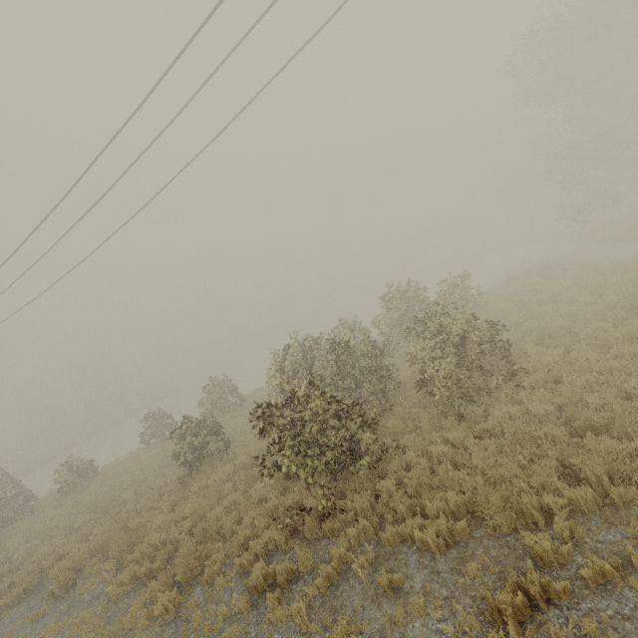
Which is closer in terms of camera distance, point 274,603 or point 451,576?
point 451,576

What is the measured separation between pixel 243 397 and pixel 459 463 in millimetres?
16709

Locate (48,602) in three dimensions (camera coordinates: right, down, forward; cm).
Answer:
(-733, 768, 864)

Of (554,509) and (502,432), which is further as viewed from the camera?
(502,432)

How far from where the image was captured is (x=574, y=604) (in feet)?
12.6

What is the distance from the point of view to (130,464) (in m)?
19.7

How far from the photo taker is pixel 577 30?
70.1 ft

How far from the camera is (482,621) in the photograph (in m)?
4.04

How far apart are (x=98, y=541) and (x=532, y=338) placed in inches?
646

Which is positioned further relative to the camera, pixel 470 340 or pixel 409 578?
pixel 470 340

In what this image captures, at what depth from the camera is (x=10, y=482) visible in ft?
67.4

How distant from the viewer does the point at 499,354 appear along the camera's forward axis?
9547 millimetres

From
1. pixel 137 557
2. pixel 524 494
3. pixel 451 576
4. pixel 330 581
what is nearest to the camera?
pixel 451 576

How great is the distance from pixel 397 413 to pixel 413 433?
4.47ft

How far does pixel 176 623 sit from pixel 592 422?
357 inches

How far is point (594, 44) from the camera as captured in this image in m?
21.0

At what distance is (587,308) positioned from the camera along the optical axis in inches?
435

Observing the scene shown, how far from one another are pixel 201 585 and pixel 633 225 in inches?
1145

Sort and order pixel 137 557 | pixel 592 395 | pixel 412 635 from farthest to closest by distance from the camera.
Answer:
1. pixel 137 557
2. pixel 592 395
3. pixel 412 635

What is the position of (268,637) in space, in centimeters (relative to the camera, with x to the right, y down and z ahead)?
(-81, 515, 516)

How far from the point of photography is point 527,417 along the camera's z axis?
731 cm
